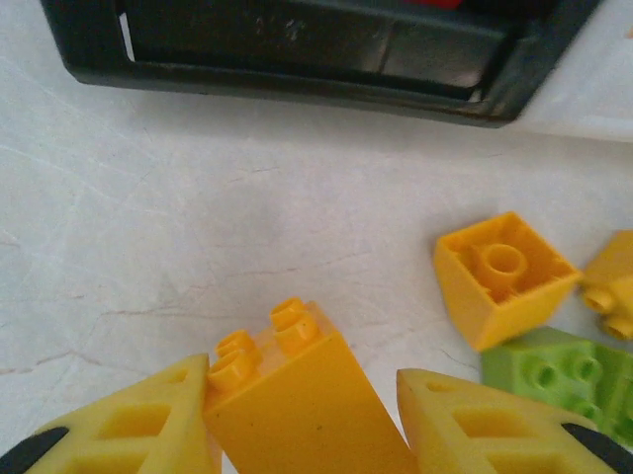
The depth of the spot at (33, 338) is 4.7 in.
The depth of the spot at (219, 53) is 3.6 in.
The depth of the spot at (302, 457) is 2.9 in.
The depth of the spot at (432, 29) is 3.6 in.
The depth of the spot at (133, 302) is 4.9 in.
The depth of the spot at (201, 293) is 5.0 in.
